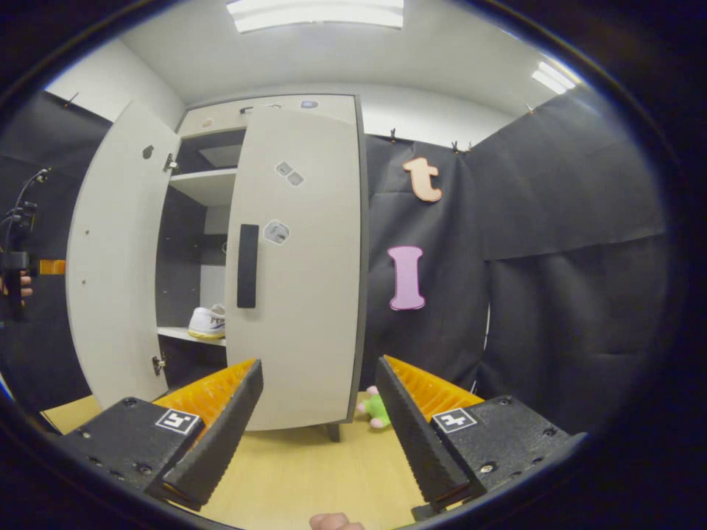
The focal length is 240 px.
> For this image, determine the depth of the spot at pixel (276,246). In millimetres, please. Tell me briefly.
Close to 414 millimetres.
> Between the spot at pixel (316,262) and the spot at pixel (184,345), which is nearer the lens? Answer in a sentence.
The closer one is the spot at pixel (316,262).
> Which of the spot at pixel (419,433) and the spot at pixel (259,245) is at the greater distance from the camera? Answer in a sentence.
That would be the spot at pixel (259,245).
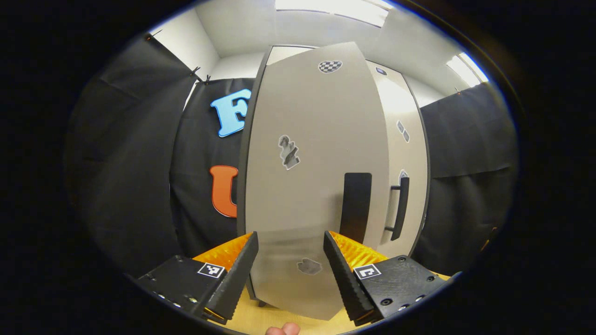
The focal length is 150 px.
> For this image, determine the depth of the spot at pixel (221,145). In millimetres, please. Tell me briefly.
Close to 779 millimetres.
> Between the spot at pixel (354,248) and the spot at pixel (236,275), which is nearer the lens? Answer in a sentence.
The closer one is the spot at pixel (236,275).
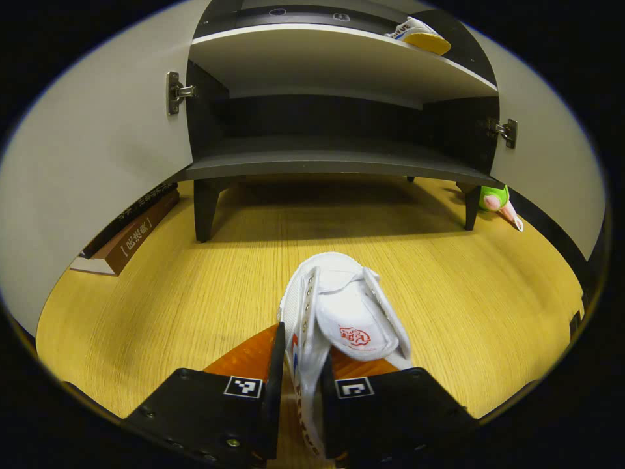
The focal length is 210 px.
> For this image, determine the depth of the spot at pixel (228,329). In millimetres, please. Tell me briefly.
Close to 174 millimetres.
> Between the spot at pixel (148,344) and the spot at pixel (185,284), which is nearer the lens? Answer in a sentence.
The closer one is the spot at pixel (148,344).
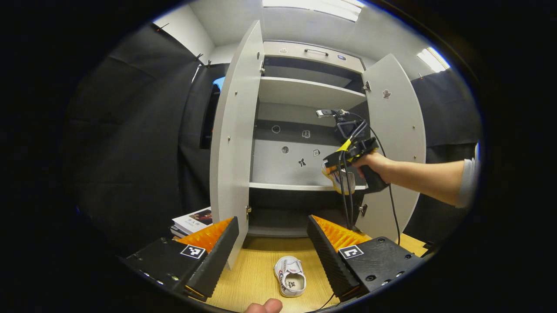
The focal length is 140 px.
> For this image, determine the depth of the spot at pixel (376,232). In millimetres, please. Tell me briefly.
Close to 319 millimetres.
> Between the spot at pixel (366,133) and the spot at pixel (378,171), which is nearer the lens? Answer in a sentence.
The closer one is the spot at pixel (378,171).
